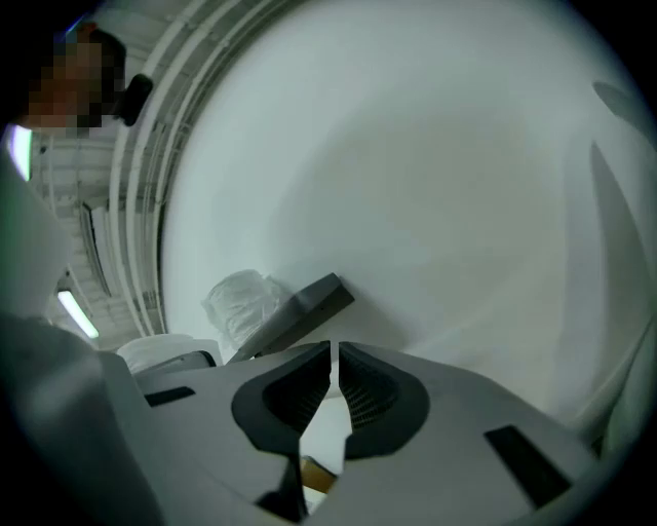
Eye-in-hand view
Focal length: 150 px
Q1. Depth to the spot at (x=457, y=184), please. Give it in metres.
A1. 0.140 m

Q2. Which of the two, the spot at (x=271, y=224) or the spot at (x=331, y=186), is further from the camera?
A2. the spot at (x=271, y=224)

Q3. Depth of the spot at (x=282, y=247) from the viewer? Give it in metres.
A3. 0.269 m

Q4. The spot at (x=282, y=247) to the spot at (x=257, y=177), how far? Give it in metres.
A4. 0.174 m

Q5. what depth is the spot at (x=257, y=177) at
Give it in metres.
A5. 0.290 m

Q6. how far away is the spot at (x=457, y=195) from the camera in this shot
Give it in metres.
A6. 0.142 m

